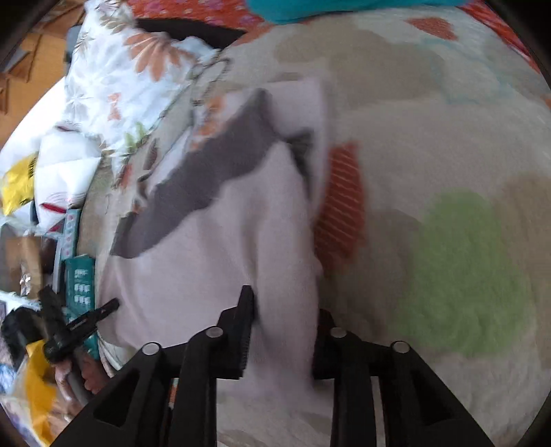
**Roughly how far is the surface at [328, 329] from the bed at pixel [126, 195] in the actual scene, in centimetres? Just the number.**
52.4

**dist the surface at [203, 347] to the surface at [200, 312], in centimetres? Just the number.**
9.0

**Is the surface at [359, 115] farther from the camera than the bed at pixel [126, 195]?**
No.

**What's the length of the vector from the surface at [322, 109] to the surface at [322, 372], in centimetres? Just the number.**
16.6

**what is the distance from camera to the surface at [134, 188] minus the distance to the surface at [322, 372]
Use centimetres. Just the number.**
32.9

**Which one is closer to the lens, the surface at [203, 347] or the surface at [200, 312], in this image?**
surface at [203, 347]

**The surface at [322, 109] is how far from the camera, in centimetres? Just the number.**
13.8

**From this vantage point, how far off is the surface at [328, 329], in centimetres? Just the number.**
8.0

